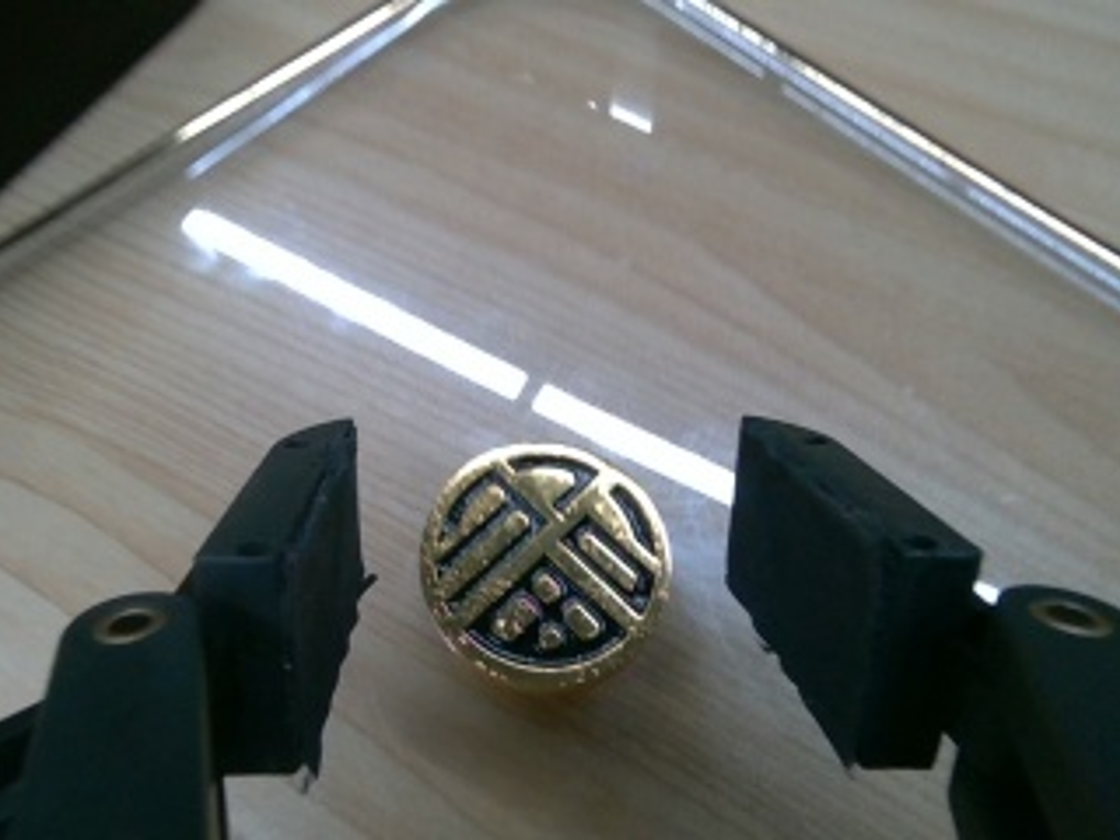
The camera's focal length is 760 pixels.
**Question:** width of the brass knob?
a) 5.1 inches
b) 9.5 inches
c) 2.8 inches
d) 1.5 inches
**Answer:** d)

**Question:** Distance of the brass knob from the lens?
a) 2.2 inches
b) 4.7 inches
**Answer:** b)

